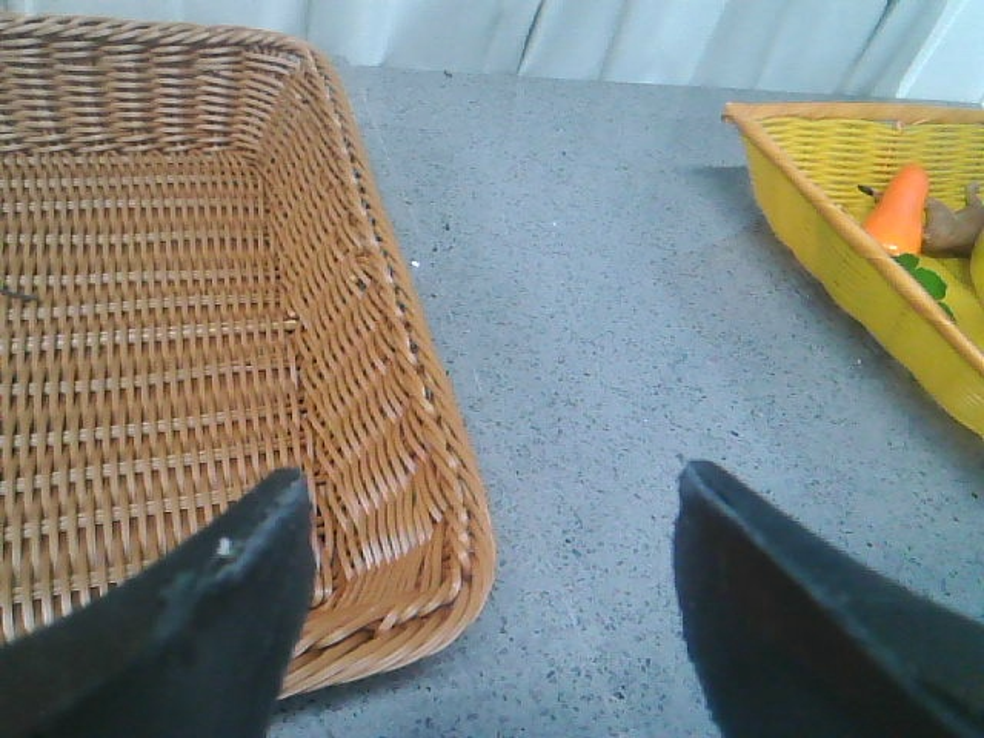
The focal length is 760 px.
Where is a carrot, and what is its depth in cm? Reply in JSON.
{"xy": [894, 222], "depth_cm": 47.6}
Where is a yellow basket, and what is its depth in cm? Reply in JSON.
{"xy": [811, 149], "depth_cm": 52.2}
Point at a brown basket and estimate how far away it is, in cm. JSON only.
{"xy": [212, 329], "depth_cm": 32.5}
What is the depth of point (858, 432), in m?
0.398
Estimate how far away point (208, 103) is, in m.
0.401
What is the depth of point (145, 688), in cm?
6.1
